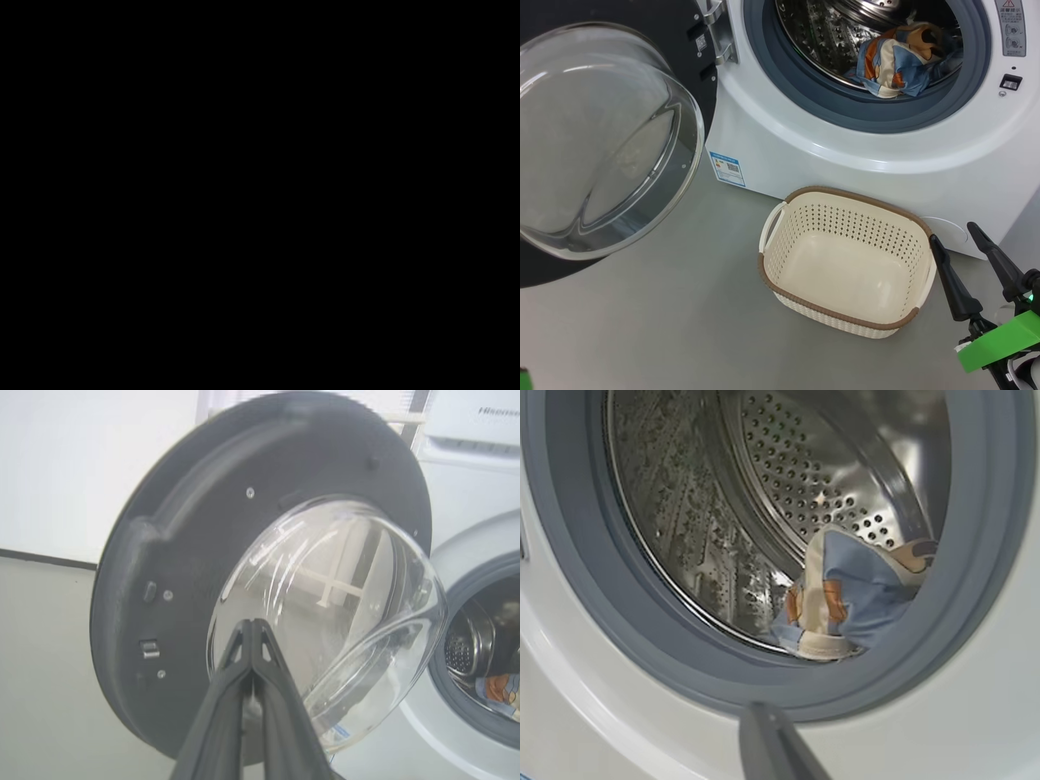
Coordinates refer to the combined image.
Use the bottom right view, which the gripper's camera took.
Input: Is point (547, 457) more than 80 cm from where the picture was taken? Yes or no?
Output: No.
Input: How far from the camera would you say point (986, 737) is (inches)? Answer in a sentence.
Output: Point (986, 737) is at a depth of 14.1 in.
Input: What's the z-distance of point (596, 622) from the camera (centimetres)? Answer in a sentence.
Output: Point (596, 622) sits 49.2 cm from the camera.
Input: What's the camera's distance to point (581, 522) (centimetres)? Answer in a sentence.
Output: Point (581, 522) lies at roughly 48.7 cm from the camera.
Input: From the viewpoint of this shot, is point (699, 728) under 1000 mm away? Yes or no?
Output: Yes.
